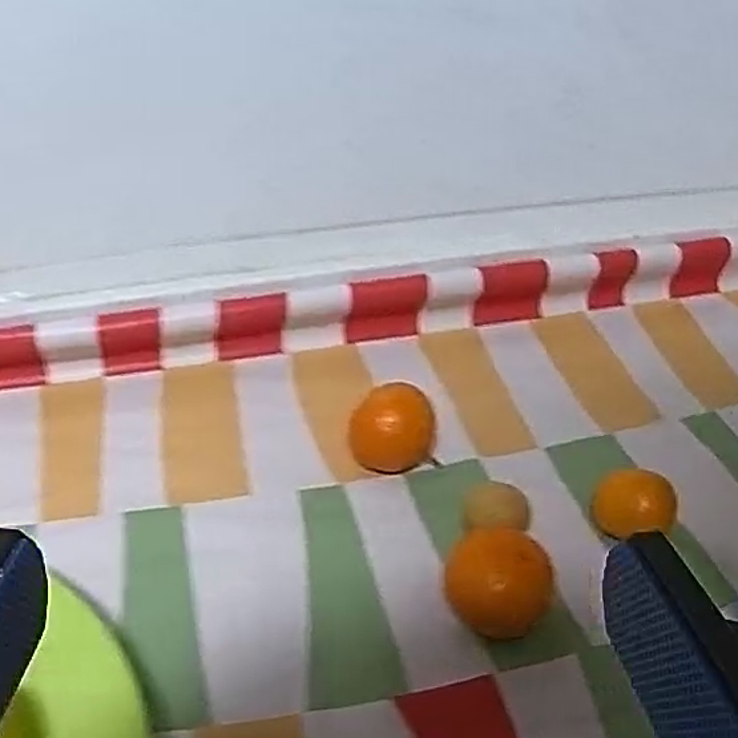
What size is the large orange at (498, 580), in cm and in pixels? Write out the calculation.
Real span ≈ 3.8 cm
Edge pixels: (461, 618), (536, 542)
Span in pixels = √((536 - 461)² + (618 - 542)²) = 107 px
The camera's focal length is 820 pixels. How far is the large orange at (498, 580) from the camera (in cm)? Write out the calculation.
Distance from the camera = focal length × real span / span in pixels = 820 × 3.8 / 107 = 29.1 cm
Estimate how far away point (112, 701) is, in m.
0.24
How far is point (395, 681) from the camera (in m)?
0.27
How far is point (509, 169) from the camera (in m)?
0.45
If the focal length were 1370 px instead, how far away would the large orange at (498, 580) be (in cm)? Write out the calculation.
Distance from the camera = focal length × real span / span in pixels = 1370 × 3.8 / 107 = 48.7 cm
